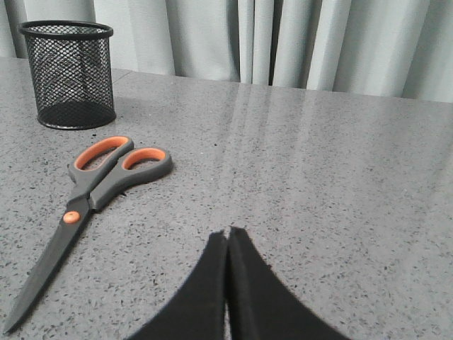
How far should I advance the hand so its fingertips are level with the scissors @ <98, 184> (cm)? ~14.5 cm
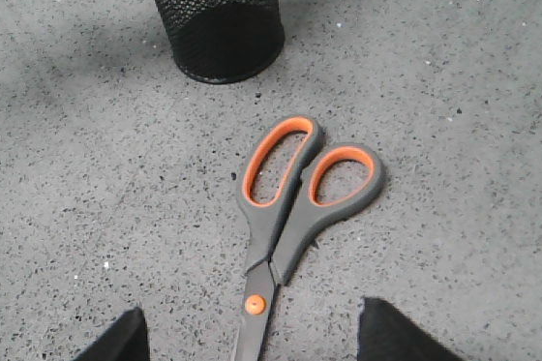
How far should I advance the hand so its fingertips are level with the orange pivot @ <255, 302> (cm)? ~10.5 cm
